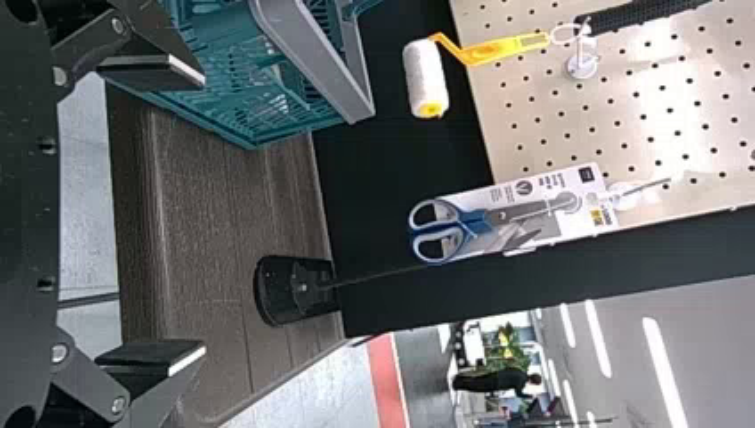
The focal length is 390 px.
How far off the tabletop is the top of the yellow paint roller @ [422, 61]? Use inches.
13.2
